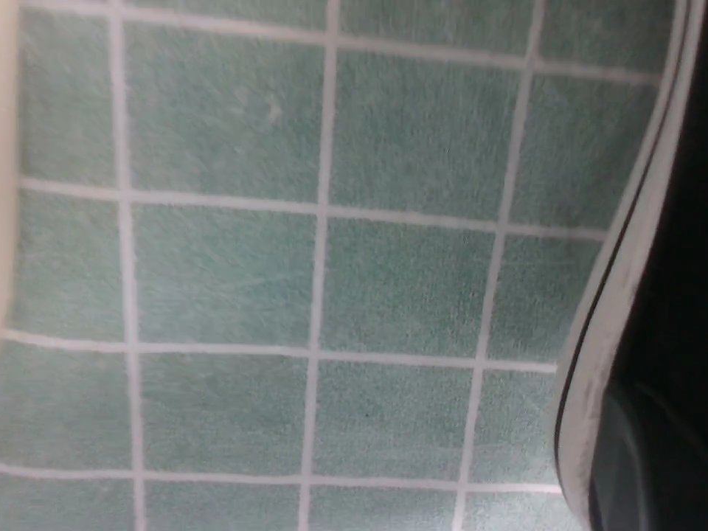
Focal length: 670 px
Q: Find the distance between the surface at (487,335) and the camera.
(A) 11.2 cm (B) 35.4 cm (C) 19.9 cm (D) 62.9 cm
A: (C)
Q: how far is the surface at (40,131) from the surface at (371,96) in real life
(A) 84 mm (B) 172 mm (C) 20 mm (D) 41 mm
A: (A)
